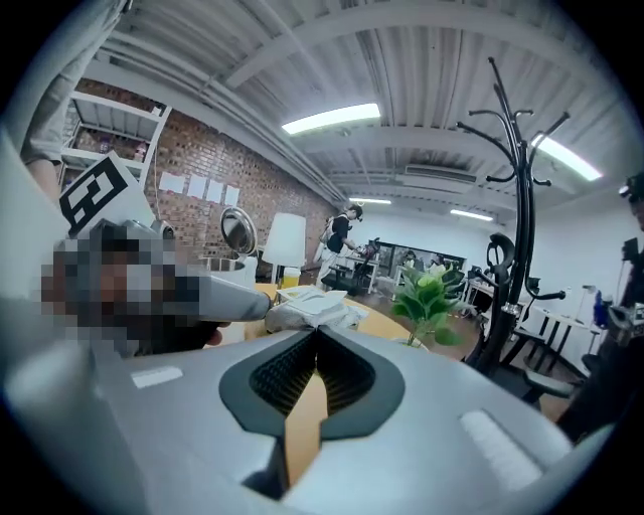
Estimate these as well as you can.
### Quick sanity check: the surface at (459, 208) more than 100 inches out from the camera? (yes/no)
Yes.

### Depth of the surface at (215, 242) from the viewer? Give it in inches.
Roughly 80.0 inches.

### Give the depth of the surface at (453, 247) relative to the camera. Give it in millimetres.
Roughly 3612 millimetres.

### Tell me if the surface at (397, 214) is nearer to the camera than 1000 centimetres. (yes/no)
Yes.

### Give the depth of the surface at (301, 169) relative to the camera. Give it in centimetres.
Roughly 326.7 centimetres.

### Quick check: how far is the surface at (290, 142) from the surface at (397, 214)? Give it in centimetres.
Roughly 371.6 centimetres.

